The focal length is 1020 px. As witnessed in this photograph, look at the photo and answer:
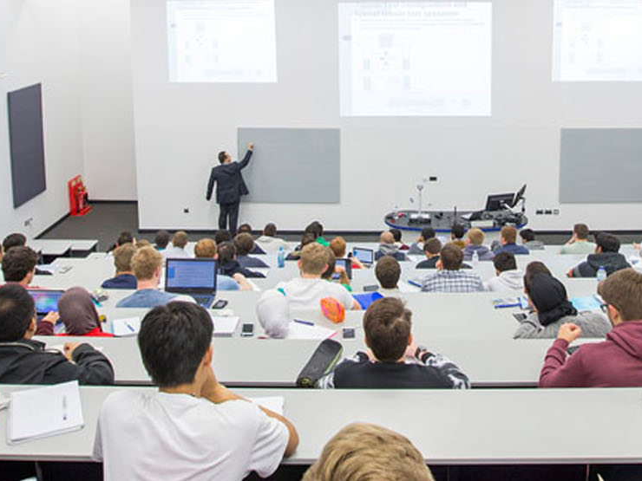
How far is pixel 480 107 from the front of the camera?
12.2m

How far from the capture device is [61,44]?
539 inches

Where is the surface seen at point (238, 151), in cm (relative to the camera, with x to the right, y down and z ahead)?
(-100, -109, 1261)

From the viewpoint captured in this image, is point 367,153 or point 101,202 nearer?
point 367,153

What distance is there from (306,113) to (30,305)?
8846 mm

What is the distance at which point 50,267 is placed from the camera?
7723 millimetres

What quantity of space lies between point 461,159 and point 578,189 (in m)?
1.50

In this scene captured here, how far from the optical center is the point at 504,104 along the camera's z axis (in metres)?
12.1

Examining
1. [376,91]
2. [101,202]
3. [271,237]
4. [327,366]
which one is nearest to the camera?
[327,366]

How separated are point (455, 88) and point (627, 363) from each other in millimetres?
8931

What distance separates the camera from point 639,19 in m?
11.7

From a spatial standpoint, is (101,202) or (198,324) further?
(101,202)

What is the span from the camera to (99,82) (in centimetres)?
1447

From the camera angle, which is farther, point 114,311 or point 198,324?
point 114,311

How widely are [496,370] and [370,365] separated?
0.67m

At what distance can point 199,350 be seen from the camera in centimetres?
280

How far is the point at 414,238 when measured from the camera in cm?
1205

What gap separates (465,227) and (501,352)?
6.79m

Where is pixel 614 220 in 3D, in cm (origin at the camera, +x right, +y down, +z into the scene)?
(367, -25, 1252)

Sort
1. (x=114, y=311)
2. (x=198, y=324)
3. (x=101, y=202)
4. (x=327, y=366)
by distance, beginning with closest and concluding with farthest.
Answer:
(x=198, y=324) → (x=327, y=366) → (x=114, y=311) → (x=101, y=202)

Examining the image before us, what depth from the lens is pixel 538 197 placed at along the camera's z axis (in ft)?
40.8

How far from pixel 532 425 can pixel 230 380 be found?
4.11ft

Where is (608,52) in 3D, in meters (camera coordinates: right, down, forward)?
(3.40, -2.23, 11.86)
